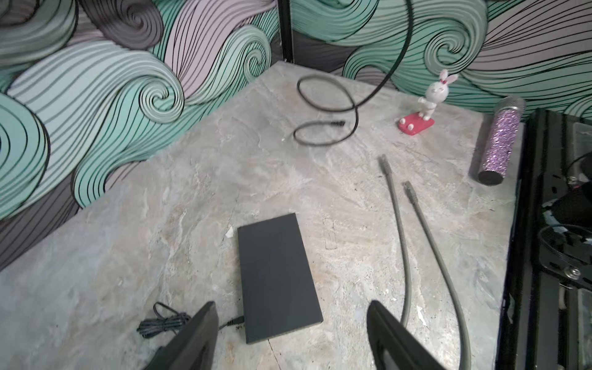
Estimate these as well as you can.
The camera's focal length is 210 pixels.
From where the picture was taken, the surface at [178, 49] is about 19.9 inches away.
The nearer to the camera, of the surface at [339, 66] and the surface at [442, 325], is the surface at [442, 325].
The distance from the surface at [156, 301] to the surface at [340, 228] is 12.5 inches.
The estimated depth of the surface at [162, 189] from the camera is 17.9 inches.
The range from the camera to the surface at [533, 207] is 14.0 inches.
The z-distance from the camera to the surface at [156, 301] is 12.8 inches.
